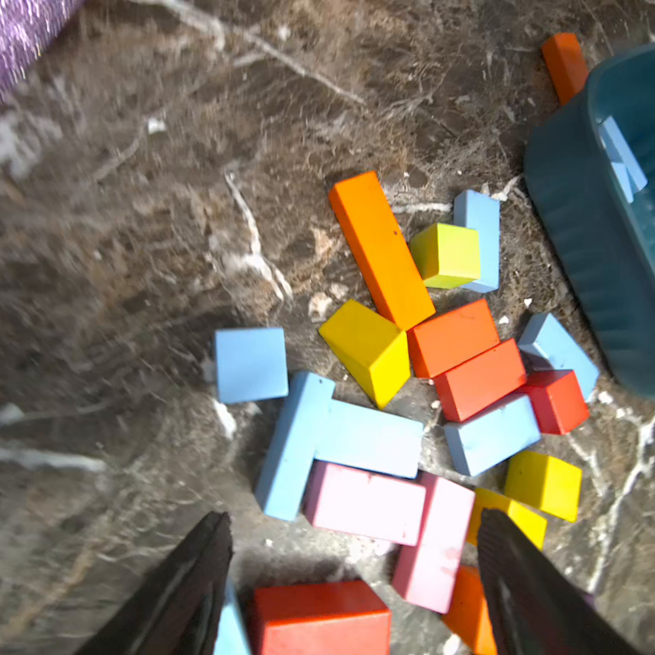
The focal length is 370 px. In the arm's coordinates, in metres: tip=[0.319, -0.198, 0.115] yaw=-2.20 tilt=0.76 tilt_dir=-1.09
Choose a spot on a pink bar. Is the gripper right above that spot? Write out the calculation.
Pink bar: pixel (363, 503)
Going straight down, the gripper lands at: (284, 473)
Error right in the picture ≈ 0.044 m
Error up in the picture ≈ -0.018 m
Picture right, in the arm's axes = (cos(yaw), sin(yaw)) = (cos(-2.20), sin(-2.20)) = (-0.589, -0.808)
Picture up, in the arm's axes = (-sin(yaw), cos(yaw)) = (0.808, -0.589)
Move = error right × picture right + error up × picture up = 0.044 × (-0.589, -0.808) + (-0.018) × (0.808, -0.589) = (-0.040, -0.025) m
Goal = tip + move = (0.319, -0.198) + (-0.040, -0.025) = (0.279, -0.223) m
Distance to move = √((-0.040)² + (-0.025)²) = 0.047 m
Lined up (within 0.02 m)? 0.047 ≥ 0.02, so no
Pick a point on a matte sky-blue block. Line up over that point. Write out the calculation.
Matte sky-blue block: pixel (250, 349)
Going straight down, the gripper lands at: (284, 473)
Error right in the picture ≈ -0.017 m
Error up in the picture ≈ 0.051 m
Picture right, in the arm's axes = (cos(yaw), sin(yaw)) = (cos(-2.20), sin(-2.20)) = (-0.589, -0.808)
Picture up, in the arm's axes = (-sin(yaw), cos(yaw)) = (0.808, -0.589)
Move = error right × picture right + error up × picture up = -0.017 × (-0.589, -0.808) + 0.051 × (0.808, -0.589) = (0.051, -0.016) m
Goal = tip + move = (0.319, -0.198) + (0.051, -0.016) = (0.370, -0.214) m
Distance to move = √(0.051² + (-0.016)²) = 0.053 m
Lined up before moving (within 0.02 m)? 0.053 ≥ 0.02, so no
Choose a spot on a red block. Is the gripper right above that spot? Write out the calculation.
Red block: pixel (472, 385)
Going straight down, the gripper lands at: (284, 473)
Error right in the picture ≈ 0.117 m
Error up in the picture ≈ 0.037 m
Picture right, in the arm's axes = (cos(yaw), sin(yaw)) = (cos(-2.20), sin(-2.20)) = (-0.589, -0.808)
Picture up, in the arm's axes = (-sin(yaw), cos(yaw)) = (0.808, -0.589)
Move = error right × picture right + error up × picture up = 0.117 × (-0.589, -0.808) + 0.037 × (0.808, -0.589) = (-0.039, -0.116) m
Goal = tip + move = (0.319, -0.198) + (-0.039, -0.116) = (0.280, -0.314) m
Distance to move = √((-0.039)² + (-0.116)²) = 0.122 m
Lined up (within 0.02 m)? 0.122 ≥ 0.02, so no
